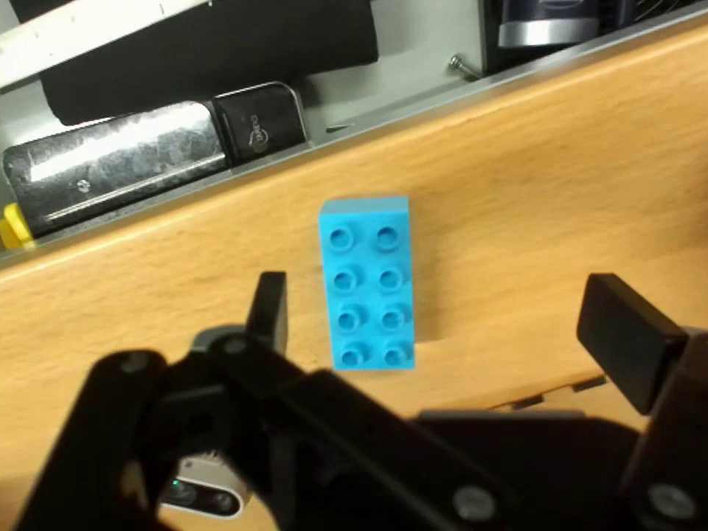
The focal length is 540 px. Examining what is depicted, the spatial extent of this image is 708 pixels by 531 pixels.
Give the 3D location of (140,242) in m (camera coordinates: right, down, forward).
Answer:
(-0.084, -0.009, 0.211)

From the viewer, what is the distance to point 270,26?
0.284m

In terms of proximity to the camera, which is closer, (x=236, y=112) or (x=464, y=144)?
(x=464, y=144)

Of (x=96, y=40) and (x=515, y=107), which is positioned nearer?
(x=515, y=107)

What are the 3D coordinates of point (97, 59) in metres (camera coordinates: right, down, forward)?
(-0.142, -0.114, 0.296)

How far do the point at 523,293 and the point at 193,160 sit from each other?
0.662ft

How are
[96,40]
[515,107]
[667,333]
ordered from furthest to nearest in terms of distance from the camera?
[96,40]
[515,107]
[667,333]

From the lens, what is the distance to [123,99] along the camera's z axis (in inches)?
12.03

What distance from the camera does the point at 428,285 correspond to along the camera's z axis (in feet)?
0.692

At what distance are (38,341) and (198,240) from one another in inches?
3.61

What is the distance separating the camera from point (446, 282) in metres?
0.210

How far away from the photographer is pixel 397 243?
0.182 m

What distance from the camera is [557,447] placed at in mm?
89

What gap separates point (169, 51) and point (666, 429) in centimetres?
29.1

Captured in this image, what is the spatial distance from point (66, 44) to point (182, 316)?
0.587 feet

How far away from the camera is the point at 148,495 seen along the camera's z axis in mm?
89

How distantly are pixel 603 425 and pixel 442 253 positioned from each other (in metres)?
0.115

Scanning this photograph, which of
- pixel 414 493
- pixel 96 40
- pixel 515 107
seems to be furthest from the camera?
pixel 96 40

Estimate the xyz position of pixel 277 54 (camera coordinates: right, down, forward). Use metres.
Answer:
(-0.041, -0.113, 0.290)

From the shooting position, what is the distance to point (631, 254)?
20.2 centimetres

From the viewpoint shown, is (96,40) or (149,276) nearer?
(149,276)

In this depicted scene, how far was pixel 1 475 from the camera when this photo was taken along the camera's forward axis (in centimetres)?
26.5
